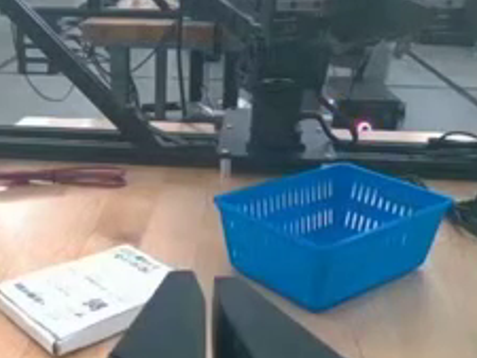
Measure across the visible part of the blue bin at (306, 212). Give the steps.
Real span: about 16.8 cm
Opposite edges: (233, 262), (450, 203)
Span in the image = sqrt((450 - 233)^2 + (262 - 203)^2) = 225 px
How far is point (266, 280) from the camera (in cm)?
49.9
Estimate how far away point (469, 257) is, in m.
0.555
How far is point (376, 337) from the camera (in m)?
0.442
